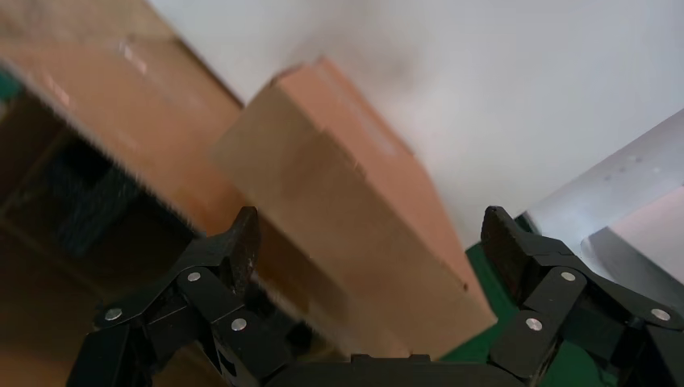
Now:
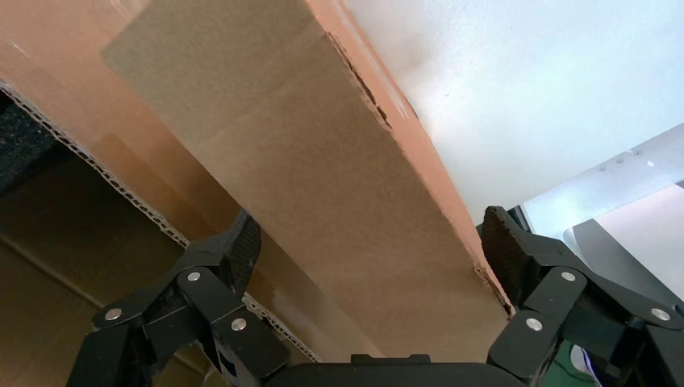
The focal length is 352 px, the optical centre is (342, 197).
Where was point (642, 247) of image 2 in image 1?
[659, 250]
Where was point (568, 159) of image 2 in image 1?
[545, 176]
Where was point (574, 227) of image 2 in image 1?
[590, 237]
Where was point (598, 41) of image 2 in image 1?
[547, 80]
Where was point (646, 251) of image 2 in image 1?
[663, 253]
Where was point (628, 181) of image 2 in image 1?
[635, 187]
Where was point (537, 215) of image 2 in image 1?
[549, 225]
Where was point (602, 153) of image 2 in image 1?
[574, 168]
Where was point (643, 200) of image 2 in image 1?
[654, 204]
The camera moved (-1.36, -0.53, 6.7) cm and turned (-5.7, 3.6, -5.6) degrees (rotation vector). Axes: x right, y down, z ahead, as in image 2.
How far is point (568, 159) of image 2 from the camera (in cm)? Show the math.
Match in image 1: (545, 176)
Lens distortion: small
Corrected for the turn = (545, 176) rotated by (5.7, -3.6, 5.6) degrees = (521, 160)
Parallax in x = 521 − 568 = -47 px
Pixels from centre = 521 − 342 = 179 px
Depth = (focal length × move right − pixels from centre × move ahead) ÷ parallax = (352 × (-1.36) − 179 × 6.7) ÷ (-47) = (-478.72 − 1199.3) ÷ (-47) = -1678.02 ÷ (-47) = 35.7 cm
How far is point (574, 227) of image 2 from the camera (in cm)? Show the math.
Match in image 1: (590, 237)
Lens distortion: small
Corrected for the turn = (590, 237) rotated by (5.7, -3.6, 5.6) degrees = (553, 223)
Parallax in x = 553 − 574 = -21 px
Pixels from centre = 553 − 342 = 211 px
Depth = (focal length × move right − pixels from centre × move ahead) ÷ parallax = (352 × (-1.36) − 211 × 6.7) ÷ (-21) = (-478.72 − 1413.7) ÷ (-21) = -1892.42 ÷ (-21) = 90.1 cm
